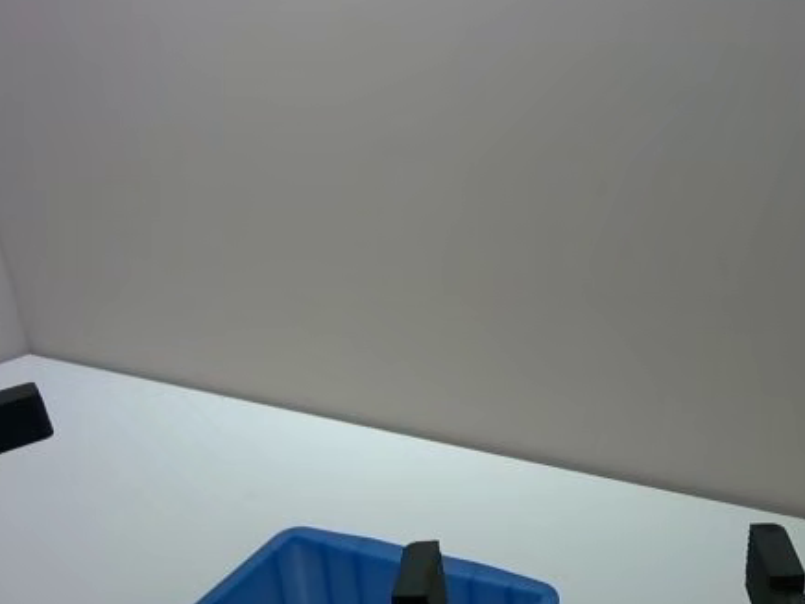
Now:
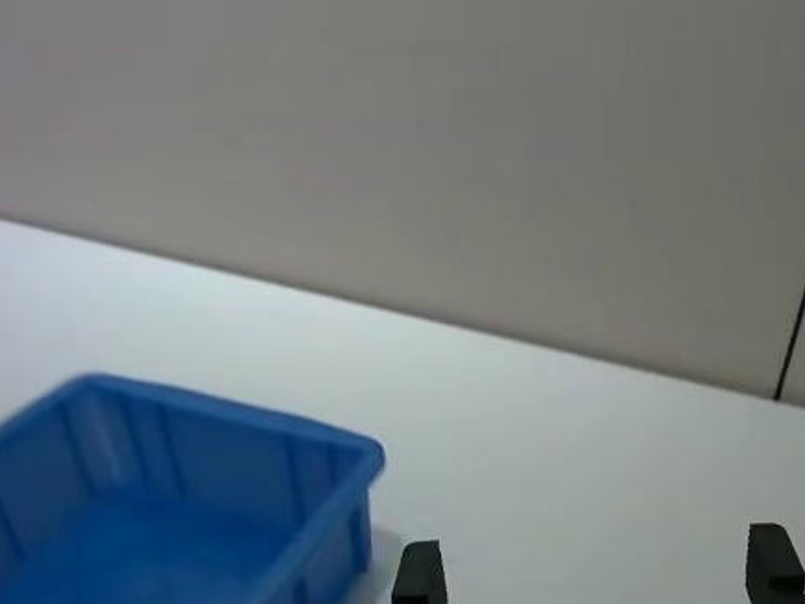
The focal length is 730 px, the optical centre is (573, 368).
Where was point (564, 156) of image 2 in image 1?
[684, 320]
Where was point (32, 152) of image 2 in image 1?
[209, 328]
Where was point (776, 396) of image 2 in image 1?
out of view
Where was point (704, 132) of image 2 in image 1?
out of view
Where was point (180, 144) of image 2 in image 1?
[337, 318]
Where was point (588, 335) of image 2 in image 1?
[707, 479]
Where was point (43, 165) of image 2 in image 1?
[216, 338]
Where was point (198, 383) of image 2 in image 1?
[360, 532]
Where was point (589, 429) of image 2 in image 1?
[721, 571]
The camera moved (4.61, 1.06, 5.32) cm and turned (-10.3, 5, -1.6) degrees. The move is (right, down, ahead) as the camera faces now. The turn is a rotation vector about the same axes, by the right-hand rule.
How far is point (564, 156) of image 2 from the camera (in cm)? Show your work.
Match in image 1: (684, 320)
Lens distortion: small
With the camera's turn undone = (684, 320) rotated by (10.3, -5, 1.6) degrees = (625, 189)
Parallax in x = 625 - 564 = 61 px
Pixels from centre = 625 - 573 = 52 px
Depth = (focal length * move right - pixels from centre * move ahead) / parallax = (730 * 4.61 - 52 * 5.32) / 61 = (3365.3 - 276.64) / 61 = 3088.66 / 61 = 50.6 cm
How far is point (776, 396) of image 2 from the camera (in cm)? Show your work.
Match in image 1: out of view, so can't triangulate
Estimated depth: about 55.6 cm
